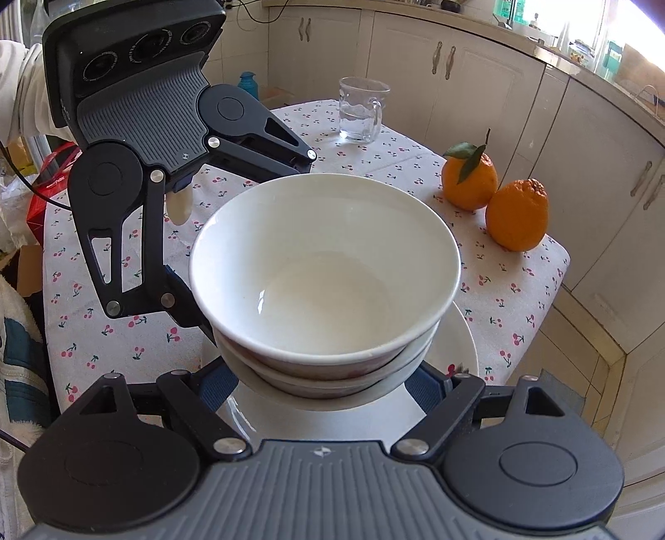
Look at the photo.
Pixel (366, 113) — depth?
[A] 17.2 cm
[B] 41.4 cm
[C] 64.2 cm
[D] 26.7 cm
B
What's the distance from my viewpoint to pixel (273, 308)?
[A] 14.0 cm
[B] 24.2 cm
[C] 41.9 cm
A
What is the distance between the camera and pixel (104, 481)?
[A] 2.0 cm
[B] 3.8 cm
B
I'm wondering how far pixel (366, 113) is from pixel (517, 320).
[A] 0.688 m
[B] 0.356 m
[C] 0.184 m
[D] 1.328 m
B
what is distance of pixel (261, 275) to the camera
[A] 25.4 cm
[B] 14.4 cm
B
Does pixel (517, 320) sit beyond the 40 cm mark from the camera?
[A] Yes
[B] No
B
